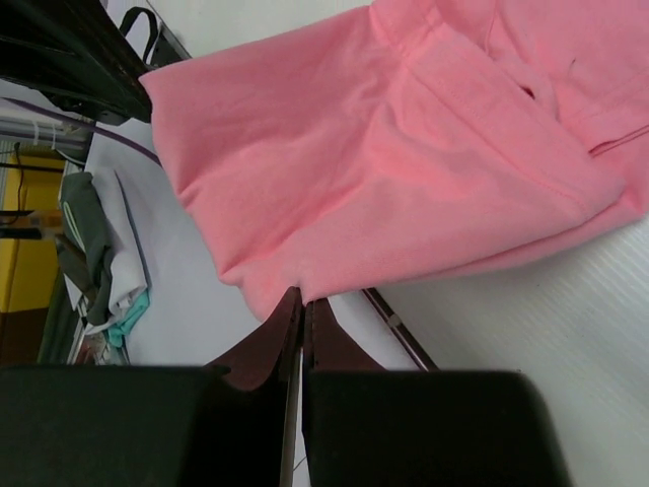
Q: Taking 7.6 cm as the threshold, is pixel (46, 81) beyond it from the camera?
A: Yes.
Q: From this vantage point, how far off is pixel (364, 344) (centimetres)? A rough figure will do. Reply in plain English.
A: Looks like 31 cm.
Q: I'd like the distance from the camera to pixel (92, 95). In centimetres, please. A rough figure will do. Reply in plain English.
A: 19 cm.
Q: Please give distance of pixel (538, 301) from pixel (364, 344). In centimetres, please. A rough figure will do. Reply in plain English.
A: approx 13 cm
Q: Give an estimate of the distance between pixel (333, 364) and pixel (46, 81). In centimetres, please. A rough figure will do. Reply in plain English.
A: Straight line: 20 cm.
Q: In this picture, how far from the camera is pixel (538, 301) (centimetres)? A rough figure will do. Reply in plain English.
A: Roughly 23 cm from the viewpoint.
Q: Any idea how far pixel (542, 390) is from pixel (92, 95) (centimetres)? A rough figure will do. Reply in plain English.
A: Around 29 cm.
